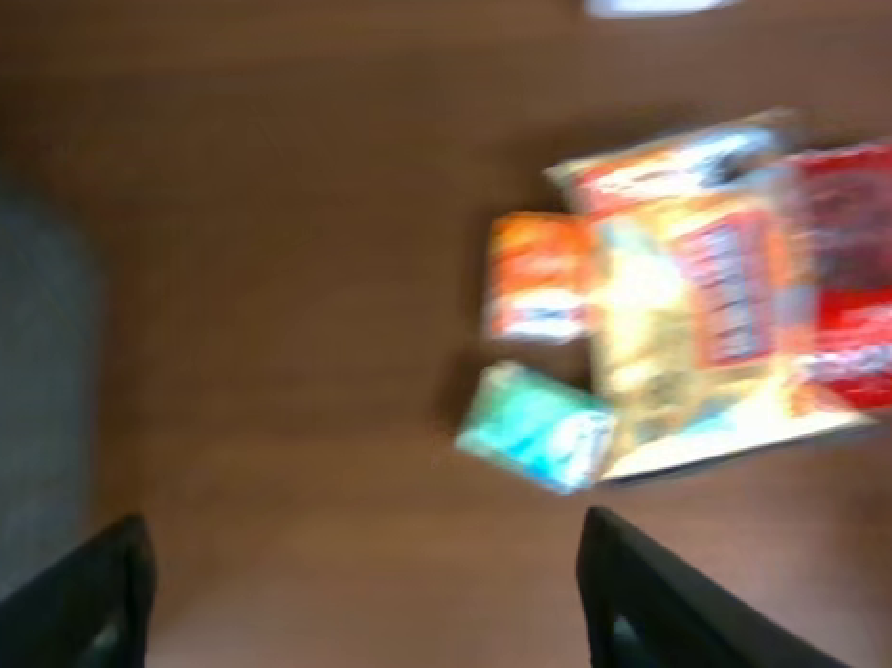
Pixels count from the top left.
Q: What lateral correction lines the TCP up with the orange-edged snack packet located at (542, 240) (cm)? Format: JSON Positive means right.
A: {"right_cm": 11}
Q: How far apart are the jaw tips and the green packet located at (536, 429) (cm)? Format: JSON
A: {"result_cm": 29}
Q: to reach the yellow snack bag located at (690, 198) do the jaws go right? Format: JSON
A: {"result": true}
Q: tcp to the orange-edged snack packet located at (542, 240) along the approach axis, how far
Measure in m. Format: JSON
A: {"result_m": 0.30}
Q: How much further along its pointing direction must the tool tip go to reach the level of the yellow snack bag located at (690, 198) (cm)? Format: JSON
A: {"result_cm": 28}
